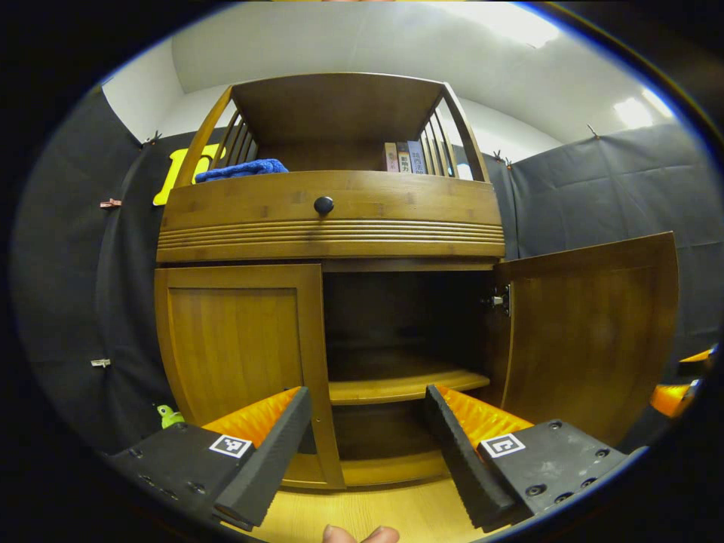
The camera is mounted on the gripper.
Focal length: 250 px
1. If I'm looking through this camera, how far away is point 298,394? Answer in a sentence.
The distance from the camera to point 298,394 comes out to 0.130 metres.
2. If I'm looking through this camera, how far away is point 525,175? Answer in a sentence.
The distance from the camera to point 525,175 comes out to 1.019 metres.
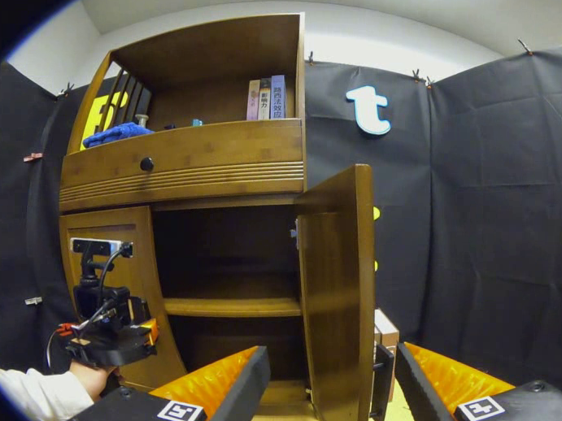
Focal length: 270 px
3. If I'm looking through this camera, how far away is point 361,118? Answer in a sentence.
The distance from the camera to point 361,118 comes out to 0.997 metres.
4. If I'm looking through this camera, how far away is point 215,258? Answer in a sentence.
The distance from the camera to point 215,258 comes out to 0.842 metres.
